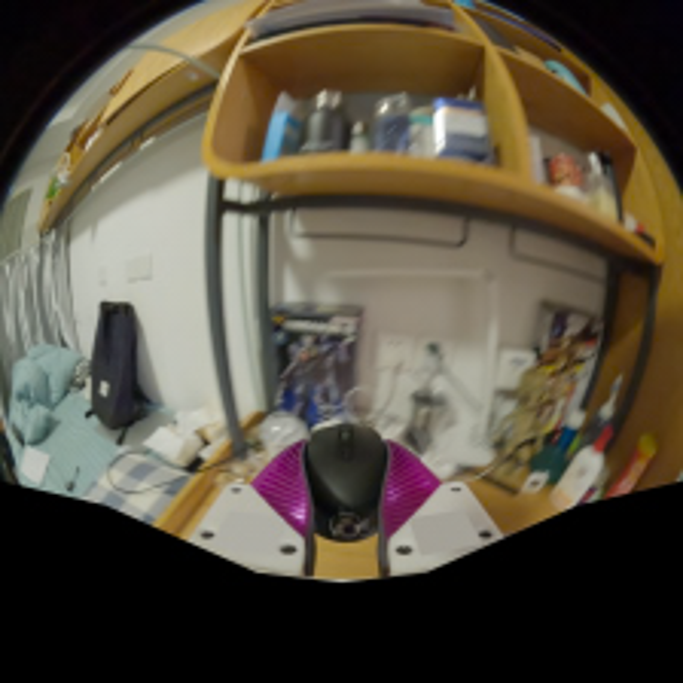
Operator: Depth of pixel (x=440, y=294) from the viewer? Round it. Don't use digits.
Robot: fifty-four centimetres
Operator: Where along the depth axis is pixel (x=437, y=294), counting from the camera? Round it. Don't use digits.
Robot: fifty-four centimetres
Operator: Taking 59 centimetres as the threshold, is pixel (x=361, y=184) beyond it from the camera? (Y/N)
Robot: N
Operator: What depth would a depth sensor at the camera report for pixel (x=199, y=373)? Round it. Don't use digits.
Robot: seventy-nine centimetres
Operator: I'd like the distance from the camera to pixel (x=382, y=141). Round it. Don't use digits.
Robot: twenty-eight centimetres
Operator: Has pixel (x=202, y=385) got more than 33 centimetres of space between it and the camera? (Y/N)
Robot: Y
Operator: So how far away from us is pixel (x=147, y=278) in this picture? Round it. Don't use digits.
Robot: seventy-two centimetres
